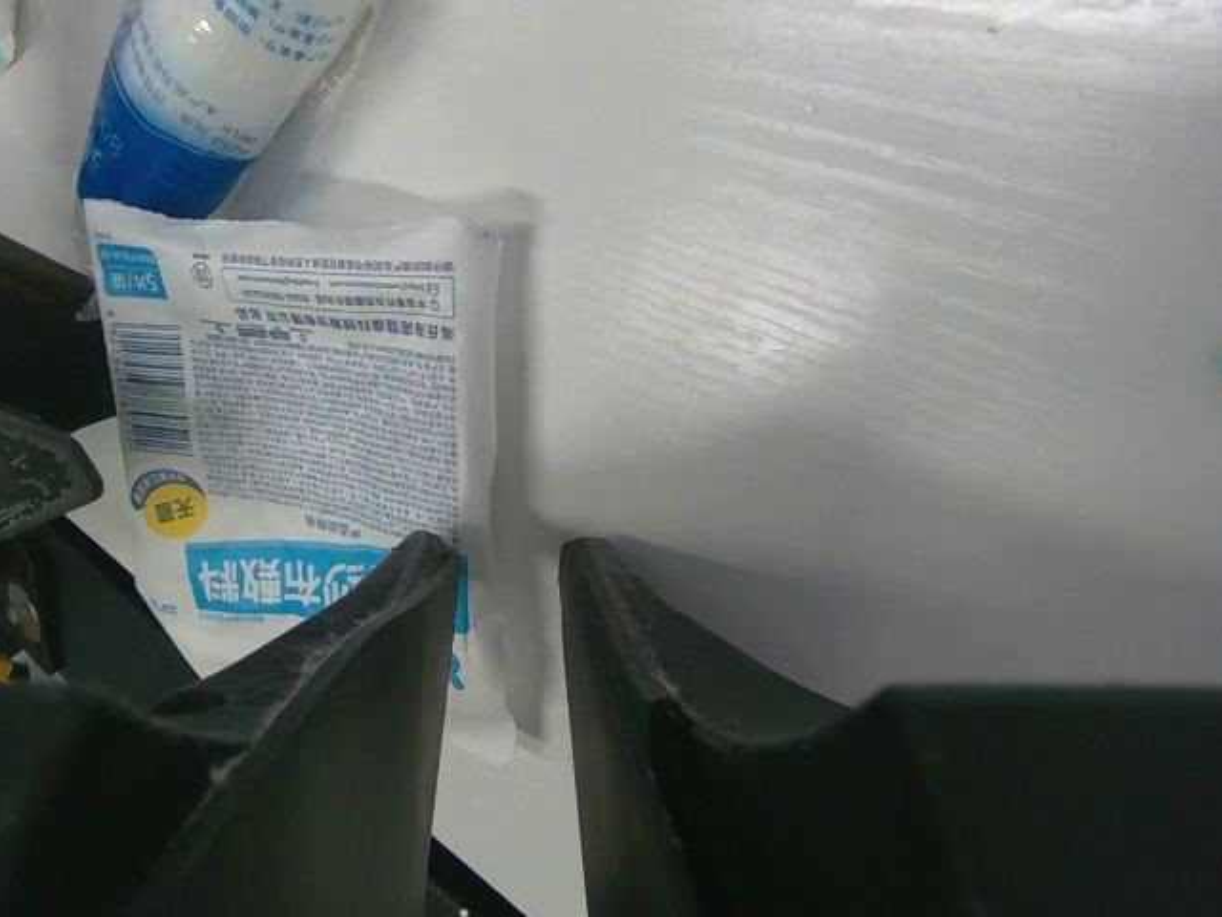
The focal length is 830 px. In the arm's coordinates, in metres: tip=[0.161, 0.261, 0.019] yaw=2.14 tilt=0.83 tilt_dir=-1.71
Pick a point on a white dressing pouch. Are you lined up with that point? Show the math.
White dressing pouch: at (300, 335)
Where the gripper would land, going straight down: (543, 536)
Gap right in the picture ~ -0.040 m
Gap up in the picture ~ 0.036 m
Picture right, in the arm's axes = (cos(yaw), sin(yaw)) = (cos(2.14), sin(2.14)) = (-0.539, 0.842)
Picture up, in the arm's axes = (-sin(yaw), cos(yaw)) = (-0.842, -0.539)
Move = gap right * picture right + gap up * picture up = -0.040 * (-0.539, 0.842) + 0.036 * (-0.842, -0.539) = (-0.009, -0.053) m
Target = tip + move = (0.161, 0.261) + (-0.009, -0.053) = (0.152, 0.208) m
Length of the move = sqrt((-0.009)**2 + (-0.053)**2) = 0.054 m
Lined up (within 0.02 m)? 0.054 >= 0.02, so no
